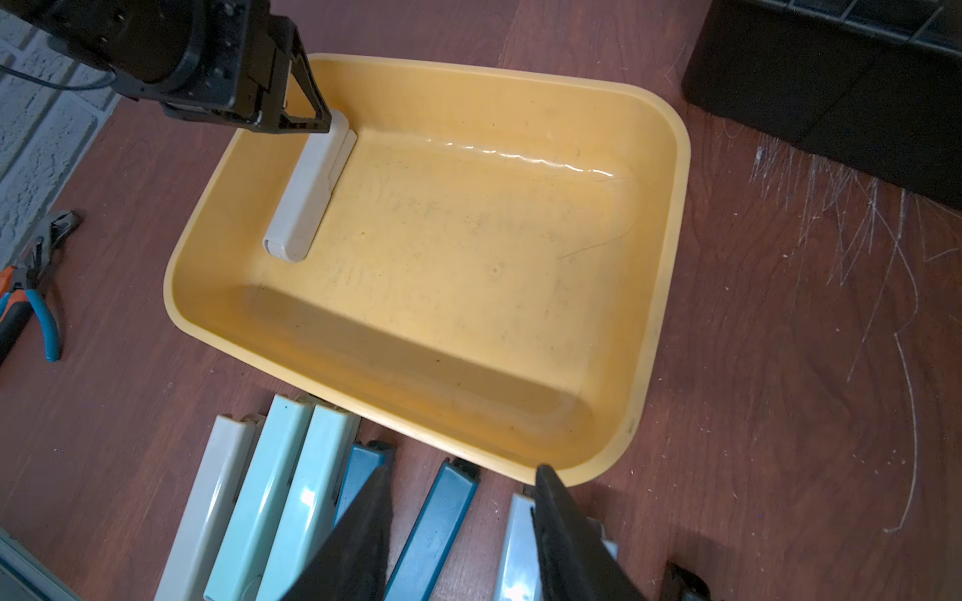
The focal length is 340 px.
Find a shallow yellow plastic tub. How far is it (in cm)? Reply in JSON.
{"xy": [466, 314], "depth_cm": 27.9}
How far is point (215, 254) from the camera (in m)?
0.293
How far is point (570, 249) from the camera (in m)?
0.278
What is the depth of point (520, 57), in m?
0.348
